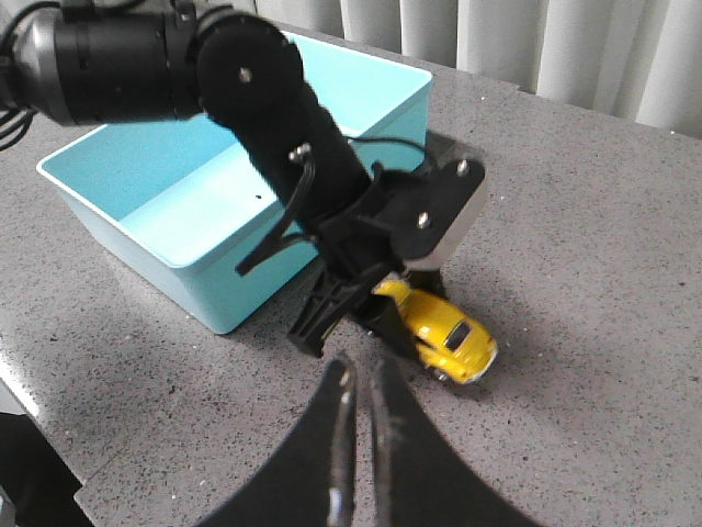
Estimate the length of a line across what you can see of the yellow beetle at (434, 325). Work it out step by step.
True size ≈ 3.9 cm
Edge pixels: (415, 345), (454, 306)
Size in the image = √((454 - 415)² + (345 - 306)²) = 55 px
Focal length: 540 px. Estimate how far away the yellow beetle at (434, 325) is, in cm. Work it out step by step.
Depth = focal length × true size / size in the image = 540 × 3.9 / 55 = 38.3 cm
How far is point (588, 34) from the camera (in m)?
0.597
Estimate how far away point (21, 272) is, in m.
0.558
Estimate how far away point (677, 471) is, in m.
0.345
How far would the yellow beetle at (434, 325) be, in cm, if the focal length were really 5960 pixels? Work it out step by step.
Depth = focal length × true size / size in the image = 5960 × 3.9 / 55 = 422.6 cm
